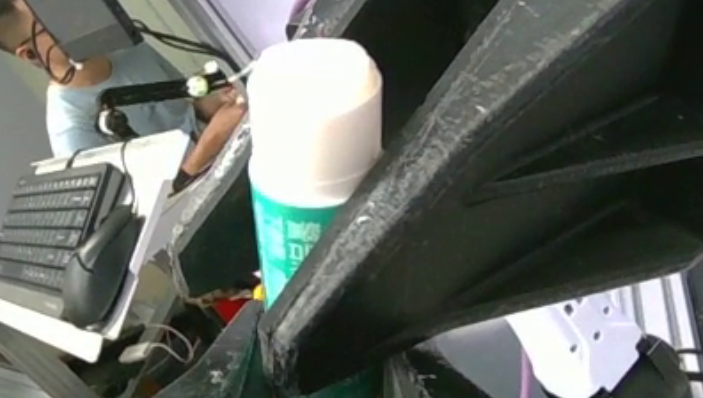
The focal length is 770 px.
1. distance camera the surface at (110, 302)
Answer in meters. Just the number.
0.587
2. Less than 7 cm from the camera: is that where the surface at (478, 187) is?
No
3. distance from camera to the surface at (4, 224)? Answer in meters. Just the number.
0.860
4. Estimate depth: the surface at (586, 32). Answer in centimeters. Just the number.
9.3
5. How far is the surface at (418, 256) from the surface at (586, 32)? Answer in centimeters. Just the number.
3.6
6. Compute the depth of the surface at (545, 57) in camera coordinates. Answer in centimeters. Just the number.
9.4
